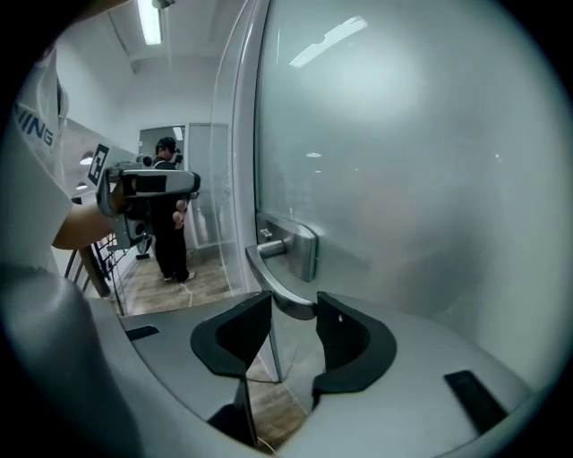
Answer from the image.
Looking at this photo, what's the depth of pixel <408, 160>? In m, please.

about 0.066 meters

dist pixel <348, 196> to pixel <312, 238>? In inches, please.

about 2.6 inches

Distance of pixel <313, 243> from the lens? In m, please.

about 0.160 meters

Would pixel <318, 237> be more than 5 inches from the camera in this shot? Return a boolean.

true

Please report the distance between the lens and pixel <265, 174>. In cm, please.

about 23.1 centimeters

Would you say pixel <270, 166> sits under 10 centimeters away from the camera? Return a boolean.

false

